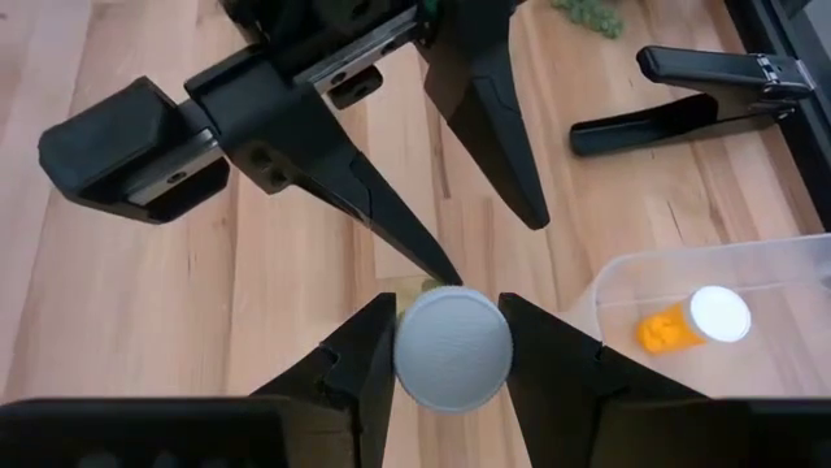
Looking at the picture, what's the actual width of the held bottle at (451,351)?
Approximately 2.5 cm.

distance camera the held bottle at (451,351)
Approximately 8.6 cm.

